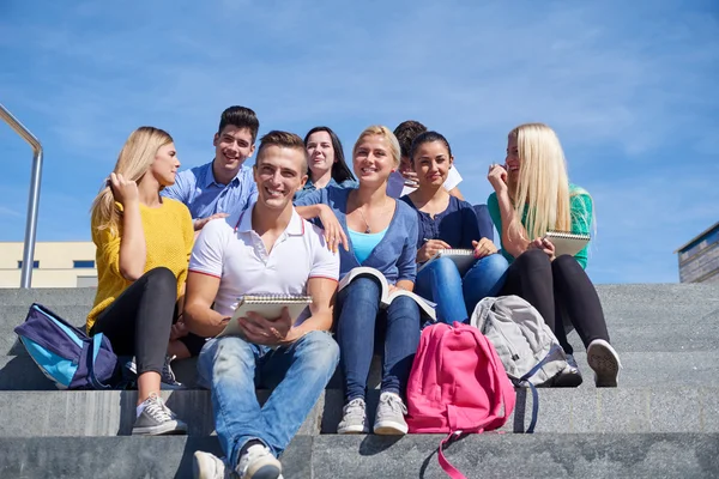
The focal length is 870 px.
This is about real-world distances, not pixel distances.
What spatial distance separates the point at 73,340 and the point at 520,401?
5.54 ft

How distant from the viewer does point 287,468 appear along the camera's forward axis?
275cm

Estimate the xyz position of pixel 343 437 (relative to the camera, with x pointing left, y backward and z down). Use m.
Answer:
(0.05, -2.83, 0.65)

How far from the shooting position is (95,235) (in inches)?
145

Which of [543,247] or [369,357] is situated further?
[543,247]

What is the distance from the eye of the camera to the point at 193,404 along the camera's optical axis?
10.3 ft

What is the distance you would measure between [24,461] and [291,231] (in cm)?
132

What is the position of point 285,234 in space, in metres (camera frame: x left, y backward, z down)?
(0.30, -3.50, -0.02)

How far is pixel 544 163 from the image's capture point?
4203 mm

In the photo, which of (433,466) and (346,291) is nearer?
(433,466)

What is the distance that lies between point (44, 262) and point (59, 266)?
78 cm

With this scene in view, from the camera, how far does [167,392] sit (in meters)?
3.15

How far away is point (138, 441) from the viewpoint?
279cm

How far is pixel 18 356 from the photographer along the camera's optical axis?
3.95 m

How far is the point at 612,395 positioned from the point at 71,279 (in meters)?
27.2

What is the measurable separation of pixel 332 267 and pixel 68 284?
26.4 meters

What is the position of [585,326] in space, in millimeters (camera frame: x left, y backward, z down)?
(-916, -3529, 352)

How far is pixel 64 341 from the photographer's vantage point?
3.30m

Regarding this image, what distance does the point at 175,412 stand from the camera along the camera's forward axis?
316cm

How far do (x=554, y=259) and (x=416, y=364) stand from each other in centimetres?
99
